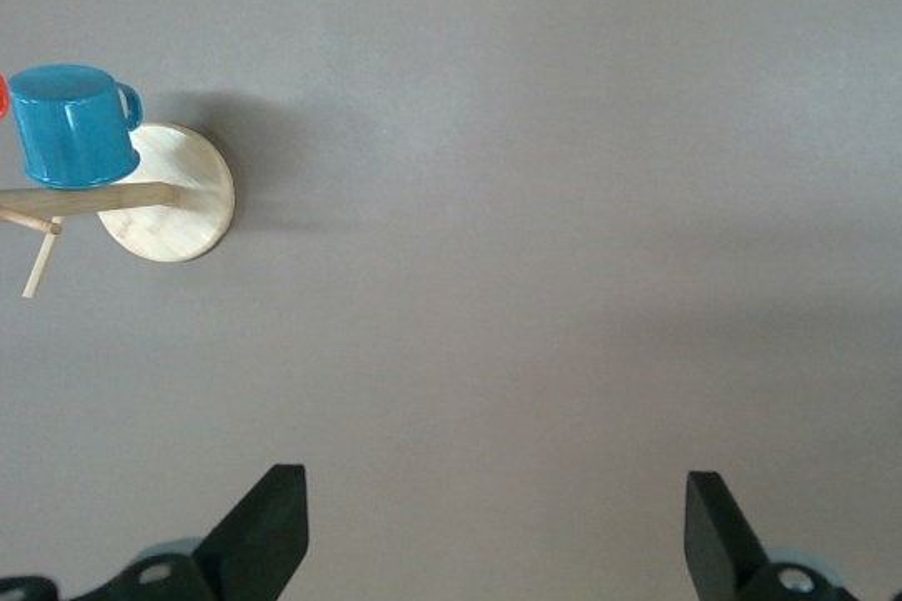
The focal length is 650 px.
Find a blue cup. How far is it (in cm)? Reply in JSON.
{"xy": [75, 122], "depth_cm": 45.5}
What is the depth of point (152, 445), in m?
0.647
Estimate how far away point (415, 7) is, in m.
0.582
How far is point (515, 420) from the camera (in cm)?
63.9
